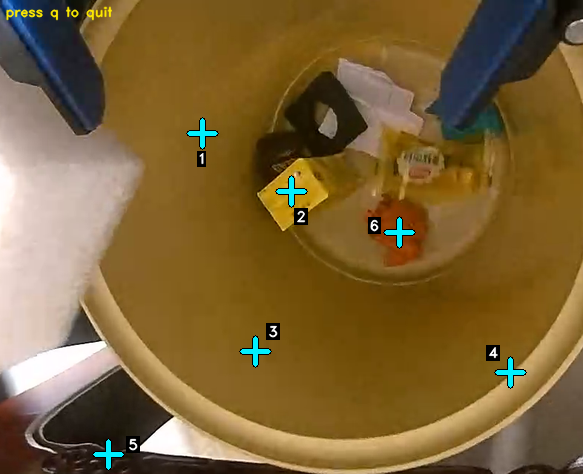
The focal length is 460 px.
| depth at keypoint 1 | 0.361 m. |
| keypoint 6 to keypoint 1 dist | 0.200 m. |
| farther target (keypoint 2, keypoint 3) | Keypoint 2. |
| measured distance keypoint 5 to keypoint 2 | 0.244 m. |
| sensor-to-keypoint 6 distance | 0.421 m. |
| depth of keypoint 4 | 0.178 m. |
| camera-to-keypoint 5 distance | 0.277 m. |
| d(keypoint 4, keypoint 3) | 0.174 m. |
